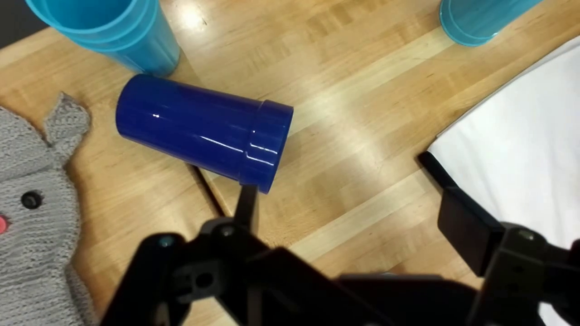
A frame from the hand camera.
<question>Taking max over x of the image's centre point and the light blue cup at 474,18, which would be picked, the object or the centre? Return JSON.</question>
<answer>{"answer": "the object"}</answer>
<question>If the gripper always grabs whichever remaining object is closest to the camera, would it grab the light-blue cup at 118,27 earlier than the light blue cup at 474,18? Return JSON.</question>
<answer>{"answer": "yes"}</answer>
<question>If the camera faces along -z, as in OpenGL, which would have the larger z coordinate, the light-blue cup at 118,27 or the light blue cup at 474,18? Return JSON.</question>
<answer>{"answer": "the light-blue cup"}</answer>
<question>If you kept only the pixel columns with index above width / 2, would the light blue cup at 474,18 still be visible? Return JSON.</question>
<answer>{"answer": "yes"}</answer>
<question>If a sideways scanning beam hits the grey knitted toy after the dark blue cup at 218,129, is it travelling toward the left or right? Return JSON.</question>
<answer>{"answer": "left"}</answer>
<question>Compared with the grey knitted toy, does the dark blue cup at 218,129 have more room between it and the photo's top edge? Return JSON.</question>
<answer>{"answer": "no"}</answer>
